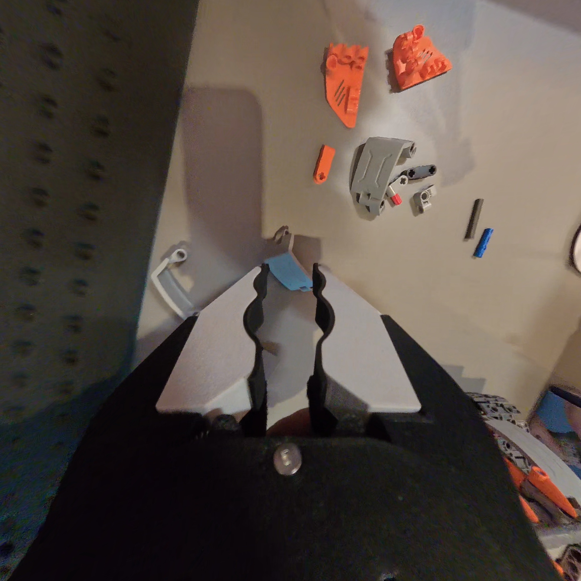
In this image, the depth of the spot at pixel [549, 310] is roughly 0.236 metres.
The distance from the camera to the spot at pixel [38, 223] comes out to 0.128 metres.
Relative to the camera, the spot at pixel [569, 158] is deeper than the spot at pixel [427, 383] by 0.131 metres.
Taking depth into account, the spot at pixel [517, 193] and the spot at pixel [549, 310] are 0.124 metres apart.
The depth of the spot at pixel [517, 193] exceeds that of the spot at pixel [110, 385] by 0.039 metres.
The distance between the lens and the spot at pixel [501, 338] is 0.234 metres.
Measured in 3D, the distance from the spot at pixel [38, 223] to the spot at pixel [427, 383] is 0.191 metres.
